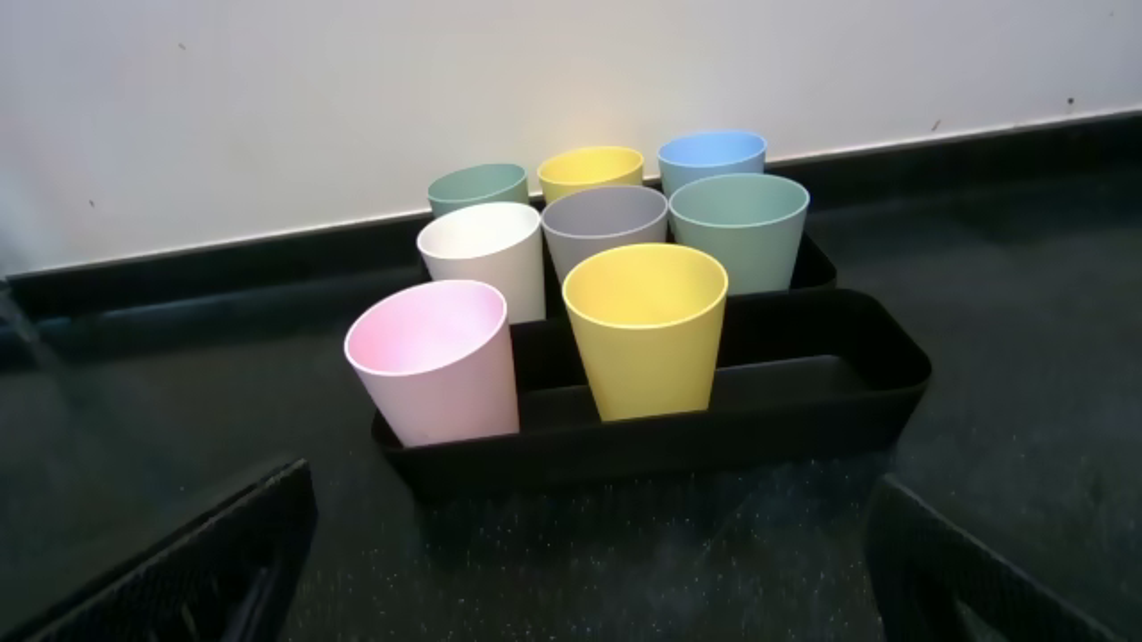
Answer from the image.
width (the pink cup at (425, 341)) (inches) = 2.8
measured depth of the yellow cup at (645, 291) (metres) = 0.322
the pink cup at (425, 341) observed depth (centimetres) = 31.3
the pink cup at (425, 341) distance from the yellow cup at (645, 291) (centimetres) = 12.4
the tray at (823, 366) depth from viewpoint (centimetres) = 34.7
